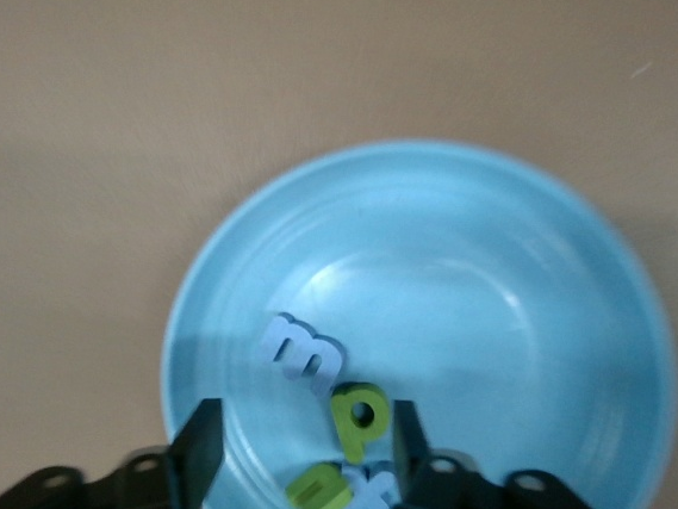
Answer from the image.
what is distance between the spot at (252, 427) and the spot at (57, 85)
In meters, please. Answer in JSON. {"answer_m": 0.182}
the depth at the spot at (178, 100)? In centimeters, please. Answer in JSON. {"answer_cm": 20.9}
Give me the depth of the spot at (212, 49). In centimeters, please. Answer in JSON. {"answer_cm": 20.6}
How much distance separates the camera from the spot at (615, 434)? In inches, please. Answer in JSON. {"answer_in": 7.4}
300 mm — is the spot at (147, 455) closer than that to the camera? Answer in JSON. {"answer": true}
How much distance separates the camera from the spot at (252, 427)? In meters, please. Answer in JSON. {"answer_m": 0.209}
